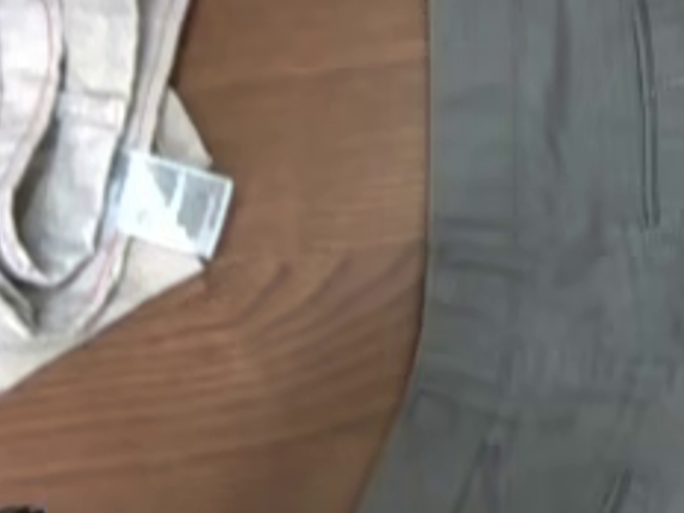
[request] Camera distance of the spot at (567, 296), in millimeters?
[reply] about 433 millimeters
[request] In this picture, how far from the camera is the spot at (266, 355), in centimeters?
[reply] about 46.0 centimeters
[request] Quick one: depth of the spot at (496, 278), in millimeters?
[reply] about 440 millimeters
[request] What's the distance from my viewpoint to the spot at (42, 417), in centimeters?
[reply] about 47.8 centimeters
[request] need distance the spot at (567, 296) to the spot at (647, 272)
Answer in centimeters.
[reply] about 3.9 centimeters
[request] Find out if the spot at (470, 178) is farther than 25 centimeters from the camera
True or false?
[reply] true
